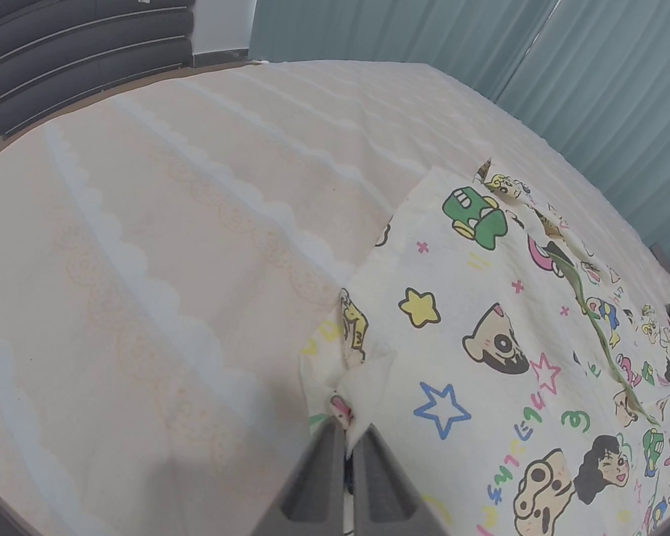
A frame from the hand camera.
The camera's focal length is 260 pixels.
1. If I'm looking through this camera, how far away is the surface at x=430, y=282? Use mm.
138
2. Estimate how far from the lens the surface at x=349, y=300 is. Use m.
0.126
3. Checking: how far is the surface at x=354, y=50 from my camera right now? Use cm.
130.3
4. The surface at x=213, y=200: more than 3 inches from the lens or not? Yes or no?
Yes
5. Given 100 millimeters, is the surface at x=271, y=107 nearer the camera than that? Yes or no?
No
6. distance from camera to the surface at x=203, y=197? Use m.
0.143
